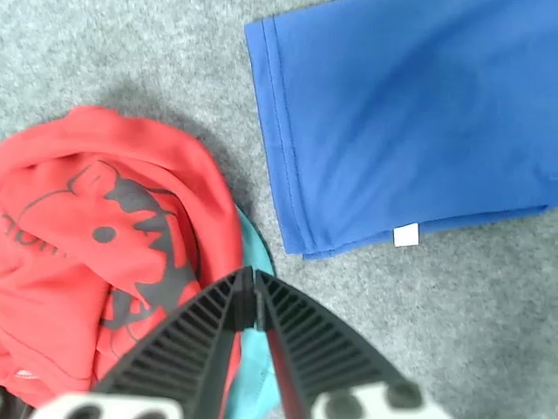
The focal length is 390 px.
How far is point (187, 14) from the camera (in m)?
0.25
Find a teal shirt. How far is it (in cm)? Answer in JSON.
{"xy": [251, 246], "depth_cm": 25.3}
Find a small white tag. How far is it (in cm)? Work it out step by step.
Position in the image: (405, 235)
Endpoints: (393, 236), (418, 234)
Size in pixels = √((418 - 393)² + (236 - 234)²) = 25 px
Physical size ≈ 1.5 cm
Depth = focal length · physical size / size in pixels = 390 · 1.5 / 25 = 23.4 cm
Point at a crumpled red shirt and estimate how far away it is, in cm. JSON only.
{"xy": [87, 227], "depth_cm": 19.7}
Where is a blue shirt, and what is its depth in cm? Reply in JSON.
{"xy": [418, 113], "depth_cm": 23.5}
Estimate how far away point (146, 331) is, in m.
0.20
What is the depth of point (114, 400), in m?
0.07
